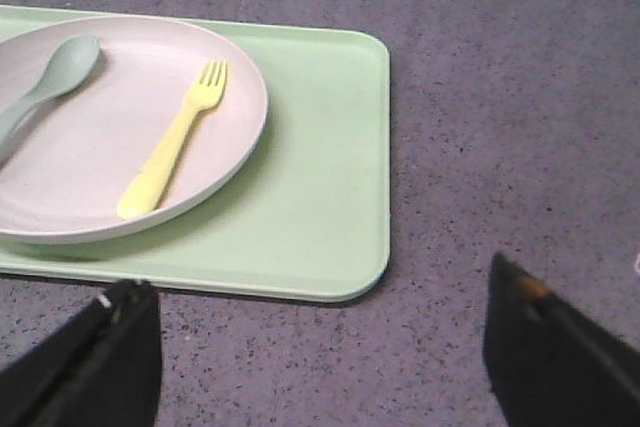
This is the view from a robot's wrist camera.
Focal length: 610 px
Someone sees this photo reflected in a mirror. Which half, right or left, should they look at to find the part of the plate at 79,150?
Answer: right
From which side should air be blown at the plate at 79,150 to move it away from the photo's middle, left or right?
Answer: right
